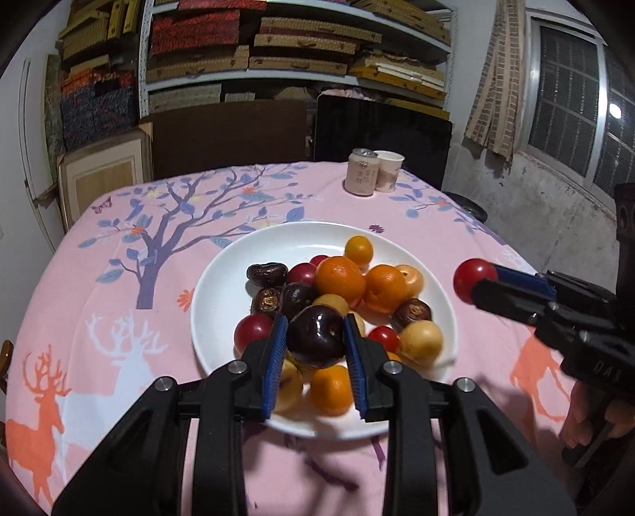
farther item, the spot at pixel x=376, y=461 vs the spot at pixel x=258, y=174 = spot at pixel x=258, y=174
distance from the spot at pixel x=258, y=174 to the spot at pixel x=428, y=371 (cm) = 50.3
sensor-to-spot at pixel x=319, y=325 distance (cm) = 11.2
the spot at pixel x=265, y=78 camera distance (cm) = 101.7
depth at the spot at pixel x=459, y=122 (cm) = 130.1
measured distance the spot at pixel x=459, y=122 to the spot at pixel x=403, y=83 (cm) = 54.0
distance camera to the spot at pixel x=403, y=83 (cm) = 111.0
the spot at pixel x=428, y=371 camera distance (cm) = 18.5
